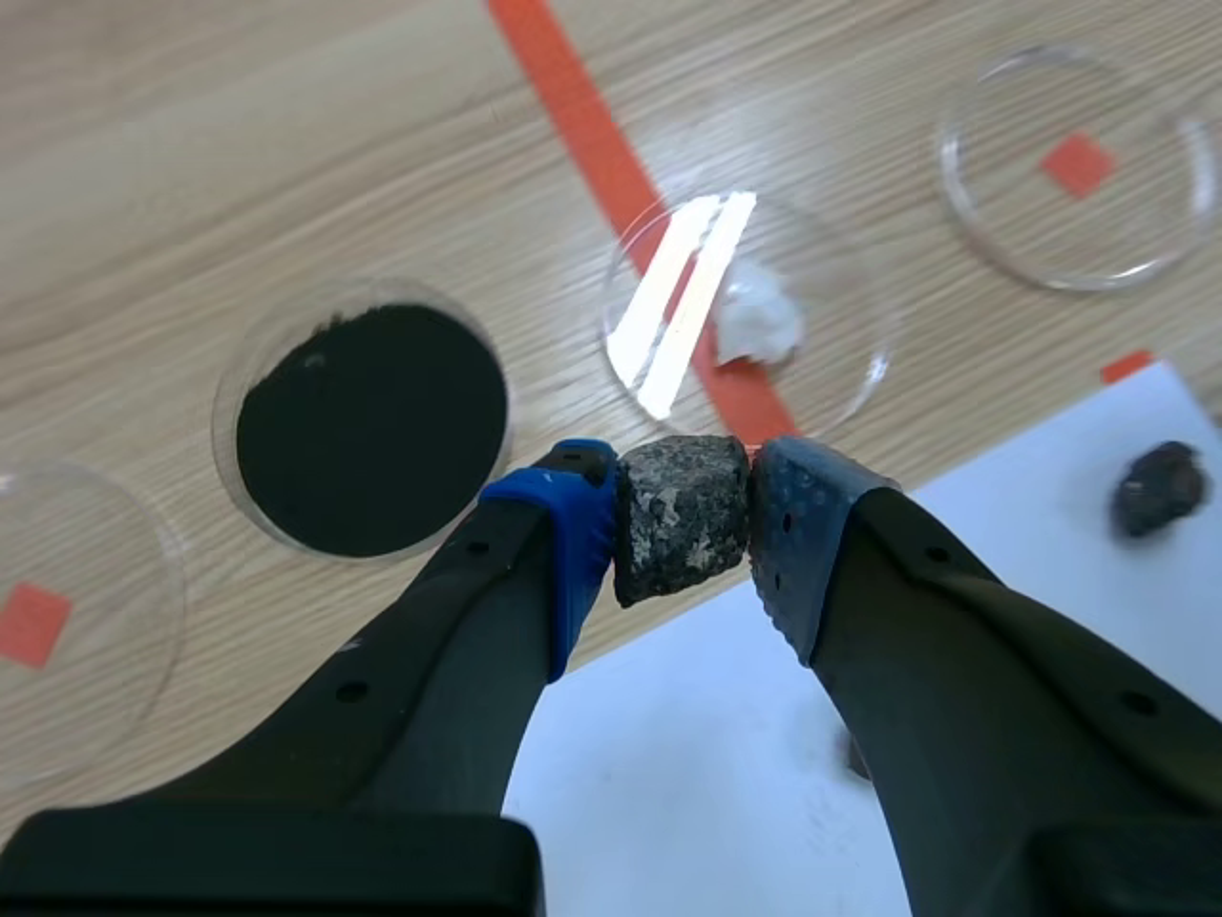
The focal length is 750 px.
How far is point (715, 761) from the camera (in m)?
0.210
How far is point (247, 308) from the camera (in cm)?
24.0
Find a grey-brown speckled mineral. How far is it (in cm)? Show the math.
Position in the image: (678, 501)
Opposite edges: (682, 436), (682, 589)
Apparent size = 589 - 436 = 153 px
Real size: about 2.9 cm
Distance = focal length * real size / apparent size = 750 * 2.9 / 153 = 14.2 cm
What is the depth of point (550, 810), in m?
0.206
